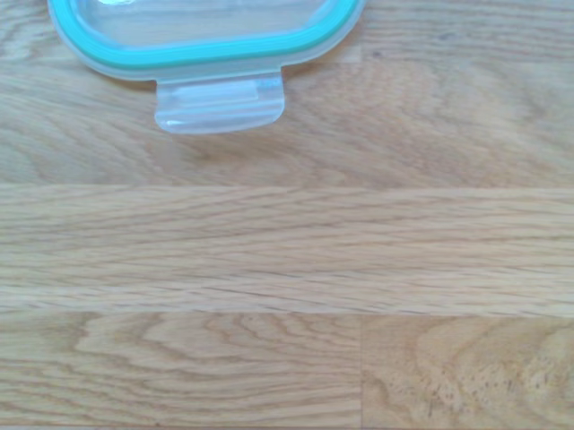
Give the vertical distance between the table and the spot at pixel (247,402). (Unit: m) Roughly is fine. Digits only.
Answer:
0.00
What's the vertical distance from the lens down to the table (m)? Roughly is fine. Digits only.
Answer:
0.22
